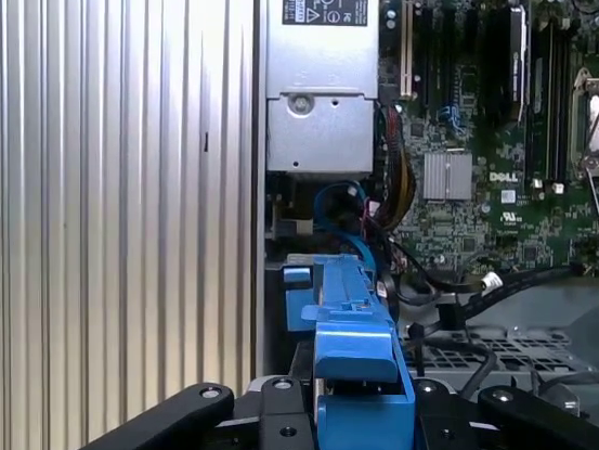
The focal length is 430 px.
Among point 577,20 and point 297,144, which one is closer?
point 297,144

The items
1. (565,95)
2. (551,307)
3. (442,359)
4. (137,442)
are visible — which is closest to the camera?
(137,442)

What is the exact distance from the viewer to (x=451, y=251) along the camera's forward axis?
395 mm

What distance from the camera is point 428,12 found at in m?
0.38

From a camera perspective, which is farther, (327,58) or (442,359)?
(442,359)

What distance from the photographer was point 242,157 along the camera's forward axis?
41.8cm

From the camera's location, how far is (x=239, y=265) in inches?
16.60

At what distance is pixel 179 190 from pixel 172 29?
15.6 cm

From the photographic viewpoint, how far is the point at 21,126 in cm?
42.4

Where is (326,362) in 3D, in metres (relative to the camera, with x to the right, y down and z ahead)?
(0.007, 0.034, 0.105)

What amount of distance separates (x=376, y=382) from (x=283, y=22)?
0.21 m

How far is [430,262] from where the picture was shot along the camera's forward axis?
0.40 meters

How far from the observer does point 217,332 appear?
425 mm

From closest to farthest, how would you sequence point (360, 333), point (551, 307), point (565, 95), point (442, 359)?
1. point (360, 333)
2. point (442, 359)
3. point (565, 95)
4. point (551, 307)

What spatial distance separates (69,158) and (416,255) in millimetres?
348

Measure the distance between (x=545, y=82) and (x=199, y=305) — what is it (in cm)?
37.7

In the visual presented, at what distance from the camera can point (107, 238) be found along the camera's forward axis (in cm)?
42.4

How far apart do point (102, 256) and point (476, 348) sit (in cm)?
36.1

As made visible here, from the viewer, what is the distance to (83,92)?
0.42 meters

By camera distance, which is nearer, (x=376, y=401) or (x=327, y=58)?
(x=376, y=401)

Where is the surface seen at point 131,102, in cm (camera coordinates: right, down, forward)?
(-16.4, -11.9, 42.0)

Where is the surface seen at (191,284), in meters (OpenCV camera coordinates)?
(-0.106, 0.059, 0.424)

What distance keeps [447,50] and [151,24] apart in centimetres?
28.4
